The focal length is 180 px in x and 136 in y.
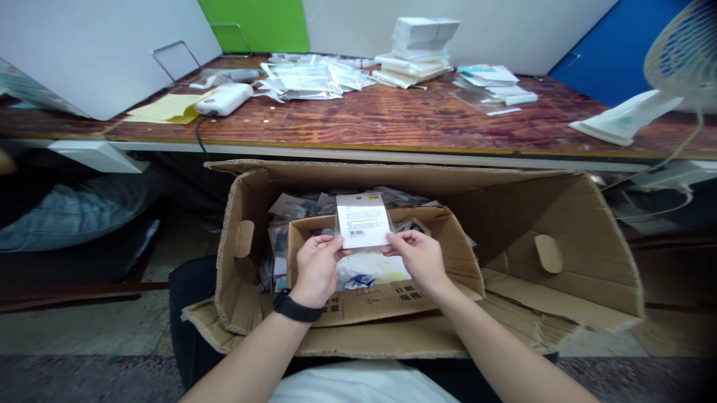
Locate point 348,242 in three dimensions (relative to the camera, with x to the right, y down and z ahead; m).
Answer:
(-0.003, 0.093, 0.301)

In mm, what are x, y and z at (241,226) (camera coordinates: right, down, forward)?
(-207, 62, 331)

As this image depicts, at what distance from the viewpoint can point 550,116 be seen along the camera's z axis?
1.365 feet

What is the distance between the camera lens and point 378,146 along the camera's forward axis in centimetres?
33.8

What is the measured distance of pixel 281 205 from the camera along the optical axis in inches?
20.98

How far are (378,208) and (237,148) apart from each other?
1.021 ft

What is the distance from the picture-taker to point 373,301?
0.319m

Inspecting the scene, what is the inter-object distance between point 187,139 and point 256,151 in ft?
0.473

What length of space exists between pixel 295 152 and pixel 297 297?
31.8cm

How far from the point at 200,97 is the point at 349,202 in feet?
1.357

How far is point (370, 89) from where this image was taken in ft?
1.586

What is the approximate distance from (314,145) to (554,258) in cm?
54.5

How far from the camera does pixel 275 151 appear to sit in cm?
34.7

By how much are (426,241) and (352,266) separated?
23.6 cm

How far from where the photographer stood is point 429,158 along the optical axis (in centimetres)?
35.8

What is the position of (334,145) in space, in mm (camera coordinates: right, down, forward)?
(-31, -143, 341)

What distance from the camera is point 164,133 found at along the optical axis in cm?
34.3

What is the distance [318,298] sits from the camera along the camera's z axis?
220 mm
